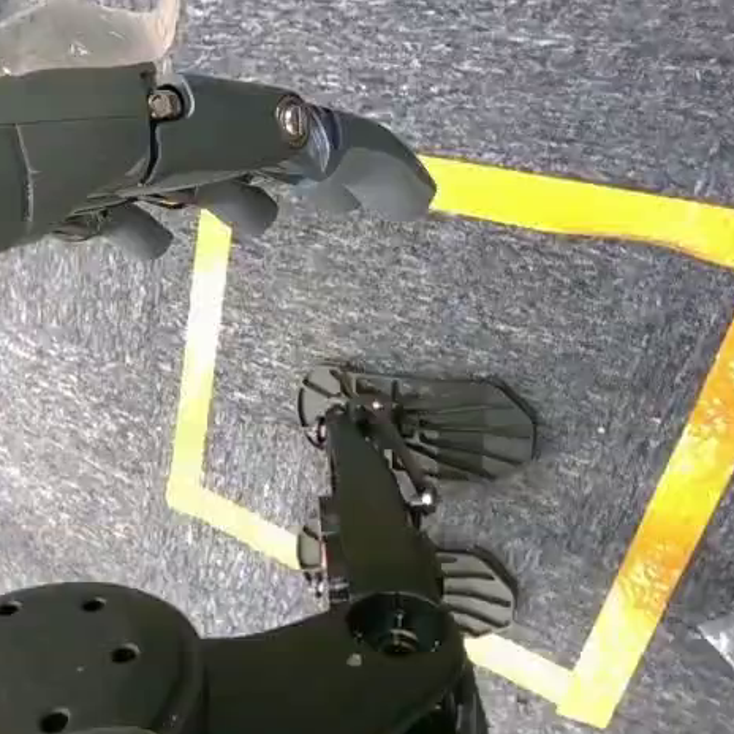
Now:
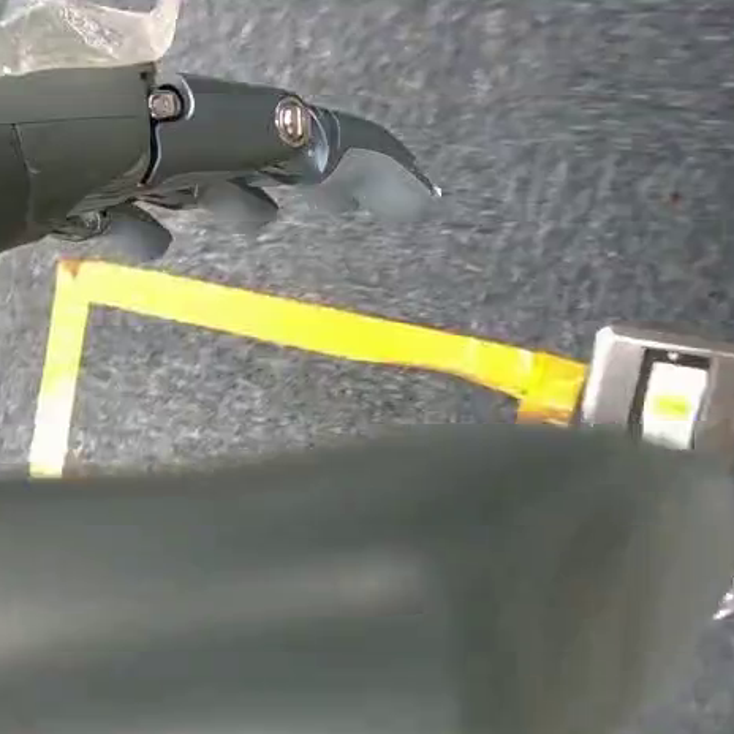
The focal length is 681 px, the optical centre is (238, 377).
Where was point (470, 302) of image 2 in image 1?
[697, 158]
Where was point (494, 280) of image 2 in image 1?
out of view
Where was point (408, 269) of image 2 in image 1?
[617, 118]
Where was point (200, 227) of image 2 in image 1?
[361, 80]
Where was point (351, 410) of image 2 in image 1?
[534, 289]
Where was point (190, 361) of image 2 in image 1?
[350, 234]
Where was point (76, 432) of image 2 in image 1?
[229, 310]
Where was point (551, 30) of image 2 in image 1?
out of view
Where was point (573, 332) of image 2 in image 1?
out of view
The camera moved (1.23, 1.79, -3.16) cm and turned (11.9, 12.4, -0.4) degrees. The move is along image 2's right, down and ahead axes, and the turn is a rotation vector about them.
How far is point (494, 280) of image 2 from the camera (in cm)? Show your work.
Match in image 1: out of view, so can't triangulate
Estimated depth ≈ 56.4 cm
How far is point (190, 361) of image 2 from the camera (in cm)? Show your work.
Match in image 1: (350, 234)
Lens distortion: small
With the camera's turn undone = (350, 234) rotated by (-11.9, -12.4, 0.4) degrees = (201, 379)
Disparity in y = 379 - 361 = 18 px
Pixels from centre = 379 - 377 = 2 px
Depth = (focal length · move down - pixels from centre · move ahead) / disparity = (681 · 1.79 - 2 · (-3.16)) / 18 = (1218.99 - (-6.32)) / 18 = 1225.31 / 18 = 68.1 cm
